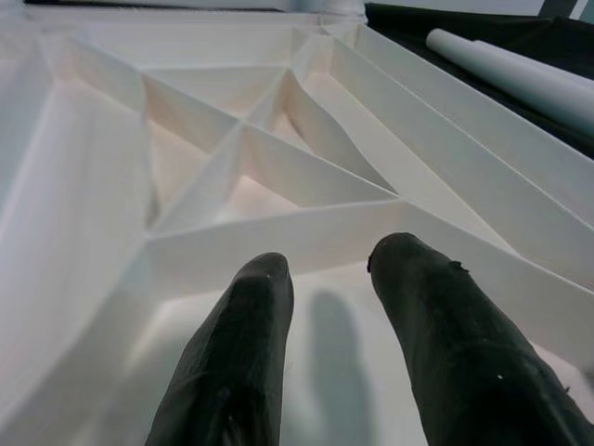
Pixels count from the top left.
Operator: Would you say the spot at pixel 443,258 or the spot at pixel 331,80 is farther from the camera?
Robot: spot at pixel 331,80
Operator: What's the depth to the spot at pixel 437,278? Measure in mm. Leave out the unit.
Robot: 74
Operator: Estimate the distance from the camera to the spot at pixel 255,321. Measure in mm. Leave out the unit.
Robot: 67
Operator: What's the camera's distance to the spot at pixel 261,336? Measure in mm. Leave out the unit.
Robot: 65
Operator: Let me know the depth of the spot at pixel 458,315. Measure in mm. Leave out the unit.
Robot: 65
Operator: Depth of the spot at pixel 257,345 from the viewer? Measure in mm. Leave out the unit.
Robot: 63
